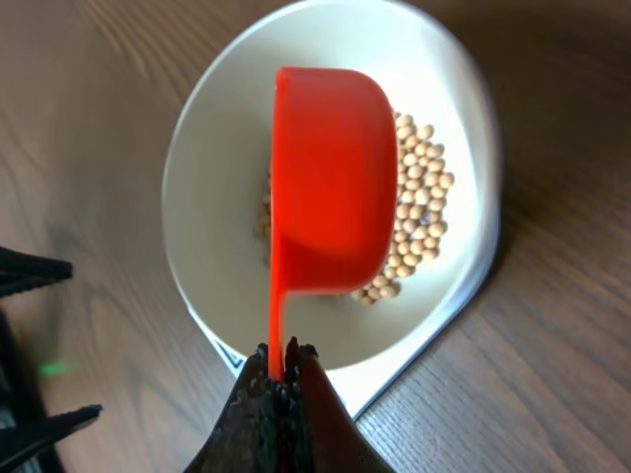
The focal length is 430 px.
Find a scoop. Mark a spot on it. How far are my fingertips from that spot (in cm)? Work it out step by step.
Where the fingertips would meet: pixel (268, 390), depth: about 9.5 cm
Scoop: pixel (333, 146), depth: about 9.0 cm
Forward = object depth - fingertip depth = 9.0 - 9.5 = -0.5 cm
Right of the fingertips: about 1.4 cm
Down from the fingertips: about -5.3 cm
Total distance = sqrt(forward^2 + right^2 + down^2) = sqrt((-0.5)^2 + 1.4^2 + (-5.3)^2) = 5.5 cm
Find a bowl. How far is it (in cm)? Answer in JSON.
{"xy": [376, 38], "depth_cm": 18.8}
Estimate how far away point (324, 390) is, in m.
0.07
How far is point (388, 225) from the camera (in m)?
0.09
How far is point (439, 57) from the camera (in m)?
0.16
